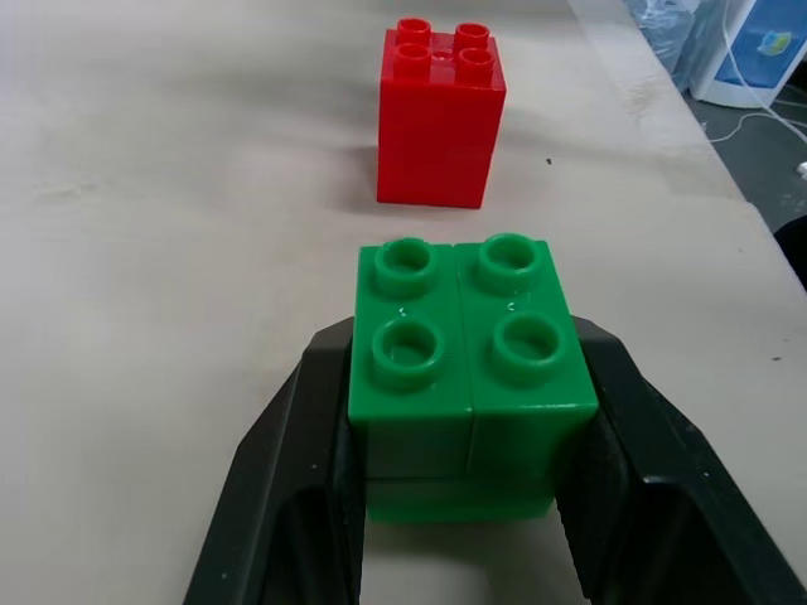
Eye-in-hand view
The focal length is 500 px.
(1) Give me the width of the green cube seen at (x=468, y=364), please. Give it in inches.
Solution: Best guess: 1.3 in.
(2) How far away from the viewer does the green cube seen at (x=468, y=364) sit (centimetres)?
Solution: Somewhere near 6.9 cm.
